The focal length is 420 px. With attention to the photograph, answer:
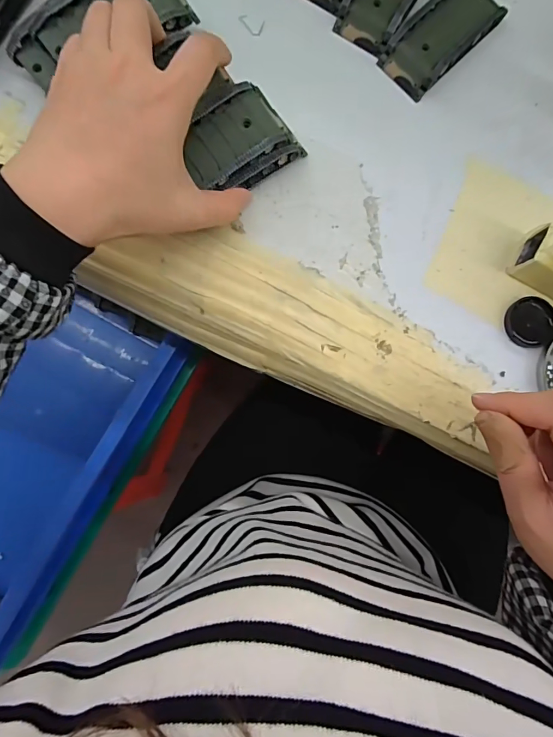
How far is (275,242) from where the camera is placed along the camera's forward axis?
0.962ft

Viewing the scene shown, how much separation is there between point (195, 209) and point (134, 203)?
37 millimetres

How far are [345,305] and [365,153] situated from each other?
114 mm

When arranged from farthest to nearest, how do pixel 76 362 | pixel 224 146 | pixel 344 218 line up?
pixel 76 362 > pixel 344 218 > pixel 224 146

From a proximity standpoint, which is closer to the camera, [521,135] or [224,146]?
[224,146]

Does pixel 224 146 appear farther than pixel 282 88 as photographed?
No

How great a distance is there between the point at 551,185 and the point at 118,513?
86.1 centimetres

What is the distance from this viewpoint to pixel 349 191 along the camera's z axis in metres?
0.30

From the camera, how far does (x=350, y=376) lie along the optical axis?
286 millimetres

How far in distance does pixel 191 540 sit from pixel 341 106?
0.35 meters

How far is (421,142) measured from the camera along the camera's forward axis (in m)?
0.30

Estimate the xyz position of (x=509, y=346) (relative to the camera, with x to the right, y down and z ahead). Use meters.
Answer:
(0.167, -0.016, 0.293)

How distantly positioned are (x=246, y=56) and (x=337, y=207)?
0.423ft

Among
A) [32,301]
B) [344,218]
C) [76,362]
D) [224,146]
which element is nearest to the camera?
[32,301]

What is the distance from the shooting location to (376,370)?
288 millimetres

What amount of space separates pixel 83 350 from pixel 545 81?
0.49 metres

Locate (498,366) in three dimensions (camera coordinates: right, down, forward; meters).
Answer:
(0.158, -0.002, 0.292)

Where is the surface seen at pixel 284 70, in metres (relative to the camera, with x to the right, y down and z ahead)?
(0.007, -0.219, 0.303)

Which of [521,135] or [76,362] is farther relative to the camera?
[76,362]

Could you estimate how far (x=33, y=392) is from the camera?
0.44m

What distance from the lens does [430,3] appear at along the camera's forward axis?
0.29 m

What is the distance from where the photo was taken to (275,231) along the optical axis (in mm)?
295

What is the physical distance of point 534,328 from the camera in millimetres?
293
